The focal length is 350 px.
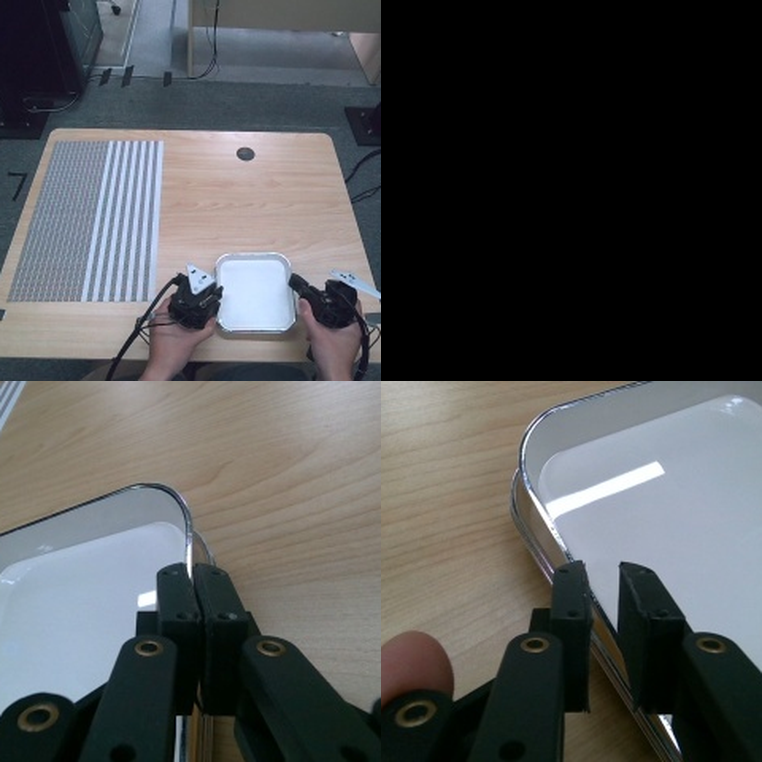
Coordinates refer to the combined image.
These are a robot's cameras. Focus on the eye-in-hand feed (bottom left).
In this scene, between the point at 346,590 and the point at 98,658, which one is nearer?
the point at 346,590

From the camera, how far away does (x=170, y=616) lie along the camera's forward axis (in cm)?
7.8

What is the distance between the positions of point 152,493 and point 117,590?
0.168 feet

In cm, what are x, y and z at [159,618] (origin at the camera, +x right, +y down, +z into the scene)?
(-0.7, 1.1, 7.9)

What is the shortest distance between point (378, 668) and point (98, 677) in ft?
0.37

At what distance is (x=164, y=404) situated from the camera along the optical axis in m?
0.27

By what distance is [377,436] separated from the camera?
17.3 centimetres

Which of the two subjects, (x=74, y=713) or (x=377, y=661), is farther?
(x=377, y=661)

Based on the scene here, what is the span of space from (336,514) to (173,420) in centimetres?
14.5

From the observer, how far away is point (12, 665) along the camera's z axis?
0.18 m

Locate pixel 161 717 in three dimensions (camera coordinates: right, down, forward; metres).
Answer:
(-0.005, 0.022, 0.053)

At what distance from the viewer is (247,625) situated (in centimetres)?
7.7

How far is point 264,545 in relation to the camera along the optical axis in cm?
16.6

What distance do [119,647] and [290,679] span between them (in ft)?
0.37

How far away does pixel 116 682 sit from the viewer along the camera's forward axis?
2.34 inches

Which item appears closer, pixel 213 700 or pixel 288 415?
pixel 213 700

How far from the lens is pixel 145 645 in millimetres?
72

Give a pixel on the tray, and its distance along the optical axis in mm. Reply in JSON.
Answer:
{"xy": [61, 620], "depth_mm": 181}
